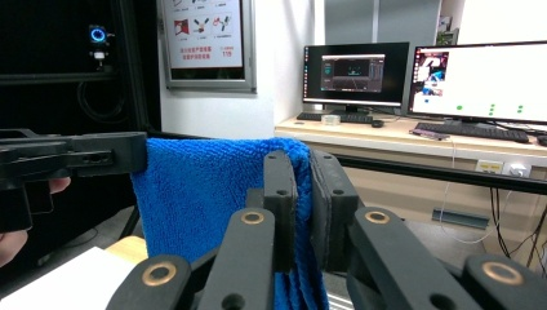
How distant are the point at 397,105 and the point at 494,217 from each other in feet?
2.437

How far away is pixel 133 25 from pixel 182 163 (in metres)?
1.594

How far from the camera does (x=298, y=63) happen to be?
176.9 cm

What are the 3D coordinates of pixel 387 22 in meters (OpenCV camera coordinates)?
(0.744, -0.856, 1.807)

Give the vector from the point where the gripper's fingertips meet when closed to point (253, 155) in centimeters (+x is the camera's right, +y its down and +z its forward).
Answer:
(-1.8, -0.6, 1.9)

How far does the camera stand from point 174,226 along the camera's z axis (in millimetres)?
182

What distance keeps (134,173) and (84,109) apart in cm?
157.4

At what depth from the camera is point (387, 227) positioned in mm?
65

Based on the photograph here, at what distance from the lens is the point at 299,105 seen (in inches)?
73.66

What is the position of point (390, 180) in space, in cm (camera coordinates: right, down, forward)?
(57.6, 12.5, 137.3)

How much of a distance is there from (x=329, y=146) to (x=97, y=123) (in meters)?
1.263

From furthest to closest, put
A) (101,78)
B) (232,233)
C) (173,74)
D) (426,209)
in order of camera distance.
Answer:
(173,74) → (101,78) → (426,209) → (232,233)

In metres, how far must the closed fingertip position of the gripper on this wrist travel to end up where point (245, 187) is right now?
0.036

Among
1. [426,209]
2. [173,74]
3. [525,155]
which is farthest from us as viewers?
[173,74]

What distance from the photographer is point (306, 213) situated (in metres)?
0.092

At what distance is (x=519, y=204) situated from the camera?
1147 millimetres

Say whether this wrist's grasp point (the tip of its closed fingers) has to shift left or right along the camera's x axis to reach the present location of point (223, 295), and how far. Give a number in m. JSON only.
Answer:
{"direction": "left", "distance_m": 0.017}

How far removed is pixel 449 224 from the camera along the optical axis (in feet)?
4.279

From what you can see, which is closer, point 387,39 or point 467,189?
point 467,189

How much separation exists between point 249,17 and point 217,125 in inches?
25.21

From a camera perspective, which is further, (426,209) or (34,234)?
(34,234)

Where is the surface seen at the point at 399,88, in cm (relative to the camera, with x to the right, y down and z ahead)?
(72.2, -37.9, 159.8)

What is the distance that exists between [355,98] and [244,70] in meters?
0.708

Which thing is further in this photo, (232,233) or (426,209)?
(426,209)

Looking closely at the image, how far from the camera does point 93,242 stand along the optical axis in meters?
1.807

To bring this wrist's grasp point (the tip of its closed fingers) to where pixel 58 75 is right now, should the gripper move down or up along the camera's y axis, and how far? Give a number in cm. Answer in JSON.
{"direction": "up", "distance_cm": 37.0}

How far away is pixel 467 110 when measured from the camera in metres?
1.425
